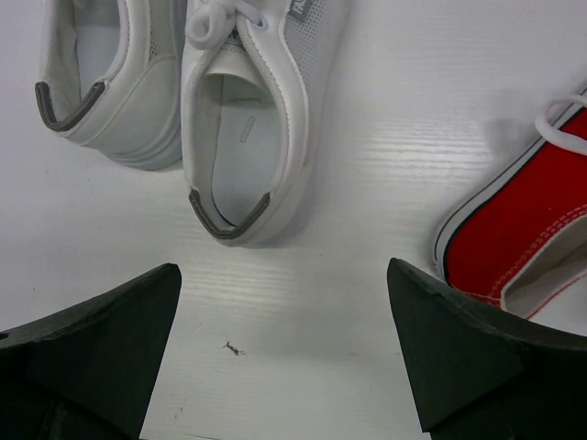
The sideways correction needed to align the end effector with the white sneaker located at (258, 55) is 1.1 centimetres left.
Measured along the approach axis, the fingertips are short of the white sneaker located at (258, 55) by 8.2 centimetres.
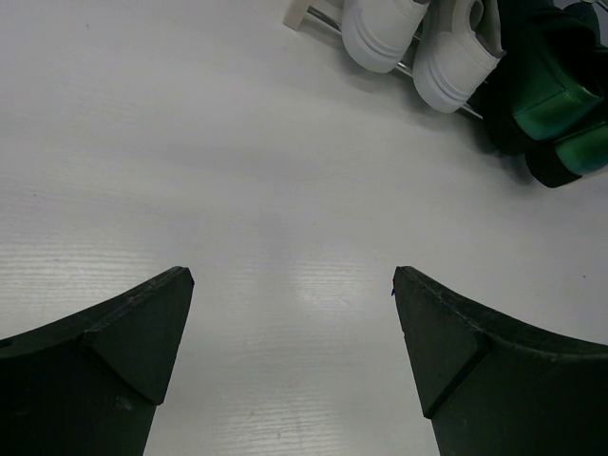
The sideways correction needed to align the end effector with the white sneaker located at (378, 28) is 7.6 centimetres right.
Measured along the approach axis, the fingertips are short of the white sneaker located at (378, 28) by 29.2 centimetres.
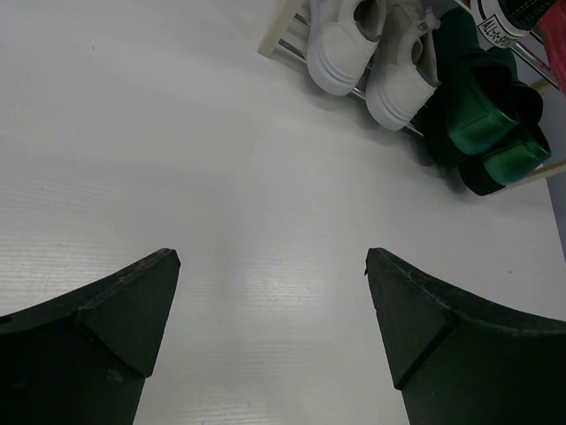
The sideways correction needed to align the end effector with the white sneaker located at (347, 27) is 7.6 centimetres right.
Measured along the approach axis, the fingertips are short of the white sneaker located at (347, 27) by 32.4 centimetres.
